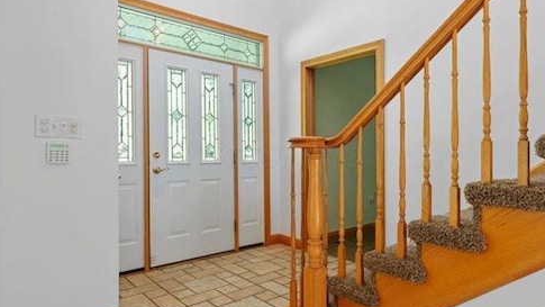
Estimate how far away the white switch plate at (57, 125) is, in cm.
193.0
